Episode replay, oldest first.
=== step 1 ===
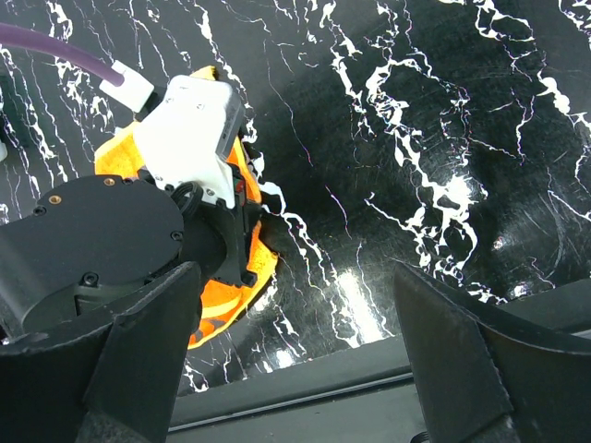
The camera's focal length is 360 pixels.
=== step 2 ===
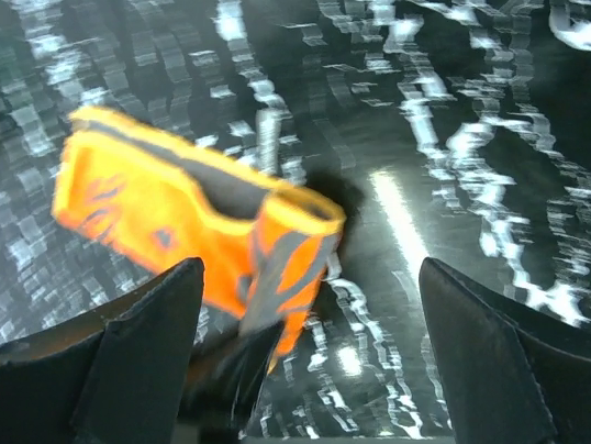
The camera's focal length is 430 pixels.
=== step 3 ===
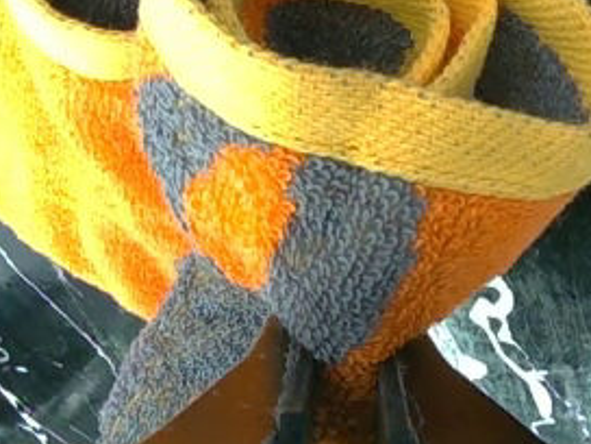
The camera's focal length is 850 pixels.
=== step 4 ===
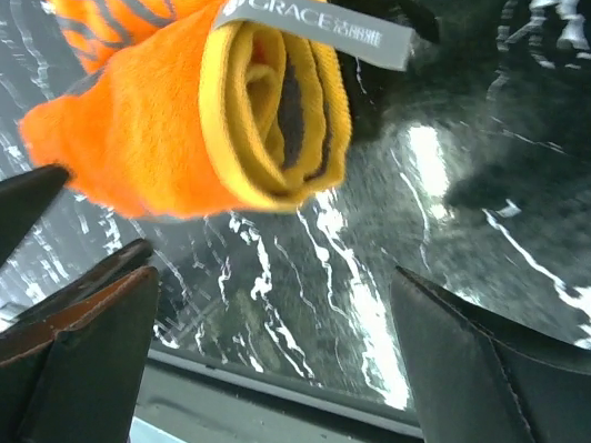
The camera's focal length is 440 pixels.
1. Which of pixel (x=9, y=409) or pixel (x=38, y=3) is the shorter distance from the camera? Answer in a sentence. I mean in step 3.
The closer one is pixel (x=38, y=3).
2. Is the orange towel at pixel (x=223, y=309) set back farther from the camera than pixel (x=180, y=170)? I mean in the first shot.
yes
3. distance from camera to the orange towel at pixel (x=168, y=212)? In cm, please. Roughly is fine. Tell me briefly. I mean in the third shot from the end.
About 41 cm.
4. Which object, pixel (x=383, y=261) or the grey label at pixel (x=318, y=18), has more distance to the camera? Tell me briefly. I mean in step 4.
Looks like pixel (x=383, y=261).
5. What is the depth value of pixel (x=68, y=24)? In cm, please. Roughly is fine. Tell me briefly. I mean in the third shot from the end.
Roughly 42 cm from the viewpoint.
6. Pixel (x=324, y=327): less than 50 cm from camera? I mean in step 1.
yes
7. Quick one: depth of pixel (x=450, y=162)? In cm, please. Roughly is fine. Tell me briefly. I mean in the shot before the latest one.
9 cm, roughly.
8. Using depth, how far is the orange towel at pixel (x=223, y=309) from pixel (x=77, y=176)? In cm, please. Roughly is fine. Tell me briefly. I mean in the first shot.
Roughly 30 cm.
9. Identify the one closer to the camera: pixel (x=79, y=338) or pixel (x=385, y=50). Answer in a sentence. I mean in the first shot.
It looks like pixel (x=79, y=338) is nearer.
